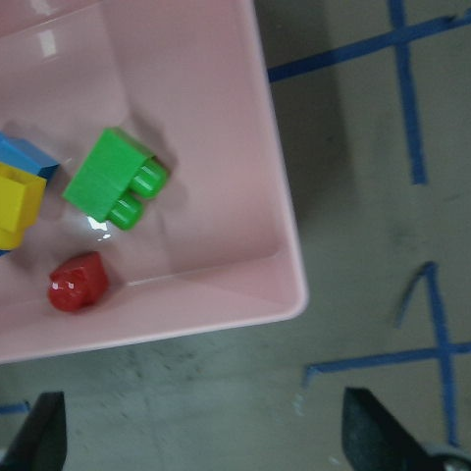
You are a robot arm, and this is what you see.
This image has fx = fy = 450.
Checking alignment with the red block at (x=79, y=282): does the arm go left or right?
left
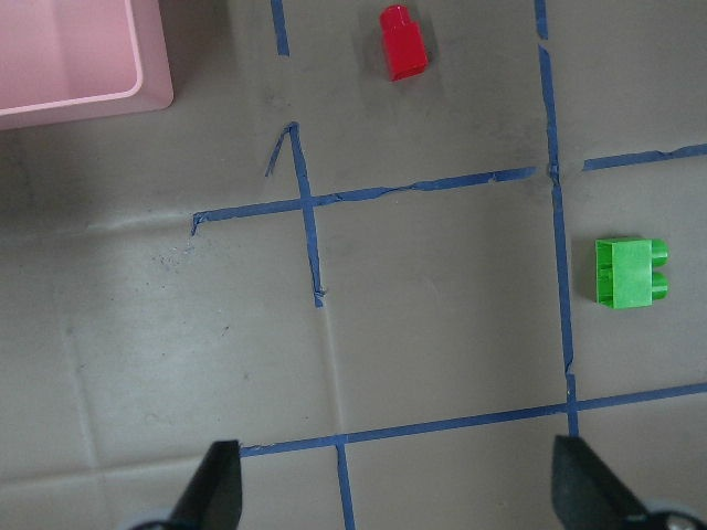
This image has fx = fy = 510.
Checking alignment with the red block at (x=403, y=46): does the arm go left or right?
right
